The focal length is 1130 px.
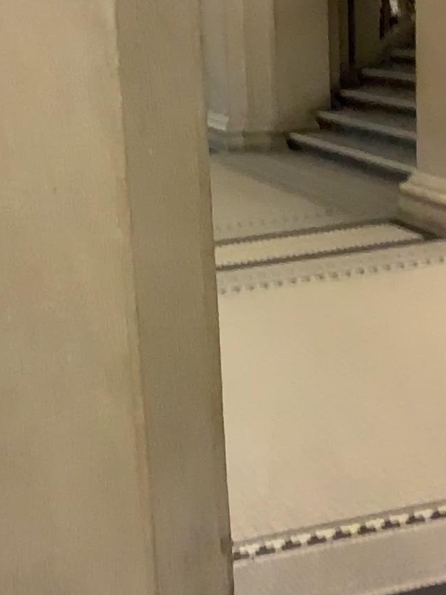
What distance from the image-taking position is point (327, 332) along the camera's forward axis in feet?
16.4

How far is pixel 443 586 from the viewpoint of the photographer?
9.88ft

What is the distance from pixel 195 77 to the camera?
6.02ft

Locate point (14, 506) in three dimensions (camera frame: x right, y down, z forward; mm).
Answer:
(-323, 324, 1764)

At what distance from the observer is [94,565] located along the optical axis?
1834 mm

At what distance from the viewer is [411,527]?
334 centimetres

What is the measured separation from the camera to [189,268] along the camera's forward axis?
6.22 ft

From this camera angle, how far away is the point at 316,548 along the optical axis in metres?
3.22

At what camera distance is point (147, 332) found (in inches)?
73.7

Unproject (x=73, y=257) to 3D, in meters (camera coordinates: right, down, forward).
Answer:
(-0.22, -0.06, 1.68)

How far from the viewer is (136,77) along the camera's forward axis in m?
1.81
